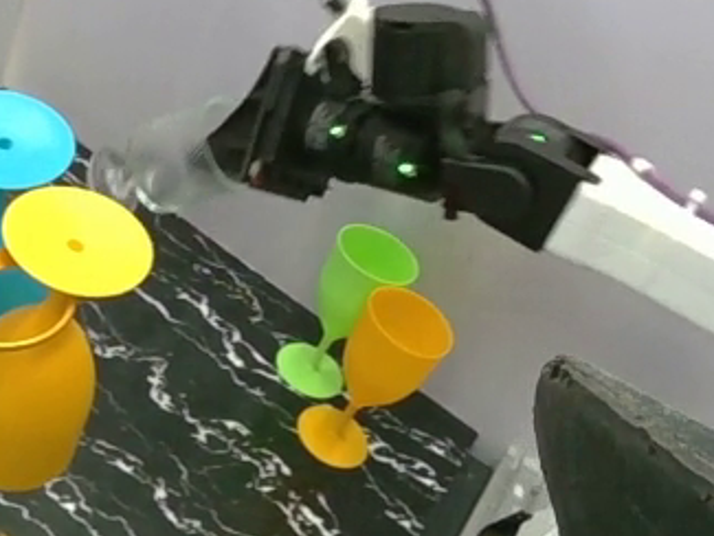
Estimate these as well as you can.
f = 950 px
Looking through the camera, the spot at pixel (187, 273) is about one hundred three centimetres away.
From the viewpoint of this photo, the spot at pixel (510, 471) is one hundred two centimetres away.
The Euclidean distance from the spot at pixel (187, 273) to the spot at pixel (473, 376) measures thirty-two centimetres.
